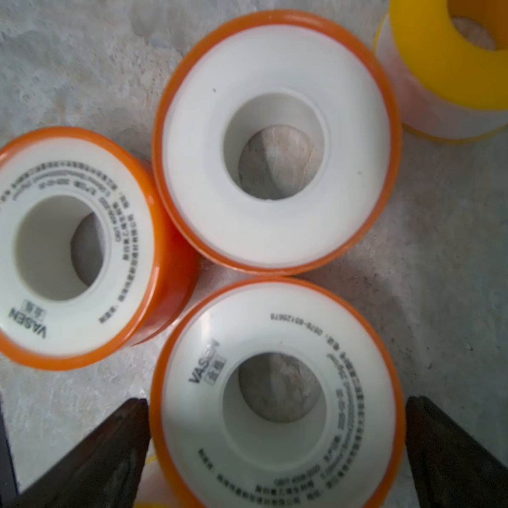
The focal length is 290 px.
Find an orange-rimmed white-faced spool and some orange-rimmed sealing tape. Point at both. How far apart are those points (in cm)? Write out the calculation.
Orange-rimmed white-faced spool: at (60, 175), depth ≈ 8.9 cm
Orange-rimmed sealing tape: at (280, 67), depth ≈ 8.6 cm
Gap in the image plane ≈ 7.5 cm
Depth gap = 8.9 − 8.6 = 0.3 cm
Straight-line distance = √(gap in the image plane² + depth gap²) = √(7.5² + 0.3²) = 7.5 cm
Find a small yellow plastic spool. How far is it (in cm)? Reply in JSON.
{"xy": [464, 89], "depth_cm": 8.3}
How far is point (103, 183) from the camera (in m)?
0.087
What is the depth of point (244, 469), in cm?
8.1
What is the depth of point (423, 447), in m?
0.089
